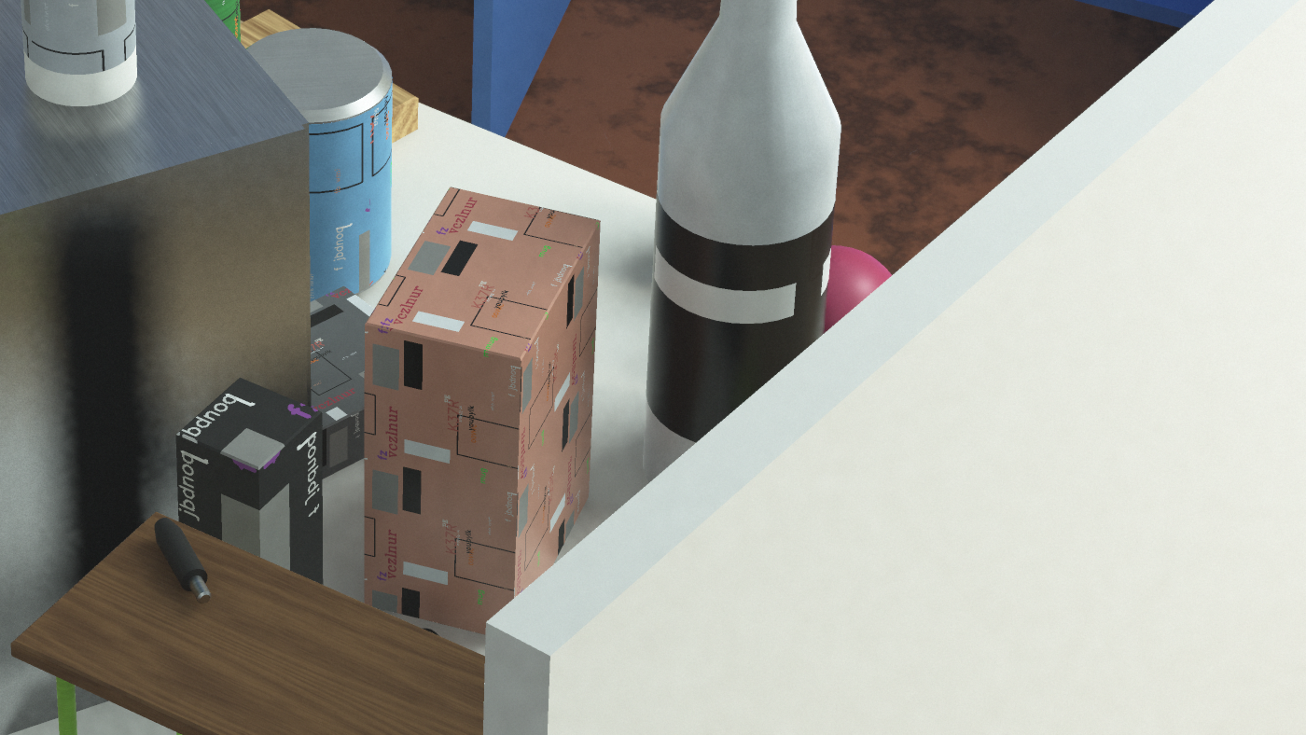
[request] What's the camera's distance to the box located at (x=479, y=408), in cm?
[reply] 179 centimetres
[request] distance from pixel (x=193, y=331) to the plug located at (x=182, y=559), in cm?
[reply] 18 centimetres
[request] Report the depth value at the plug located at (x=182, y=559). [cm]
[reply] 157 centimetres
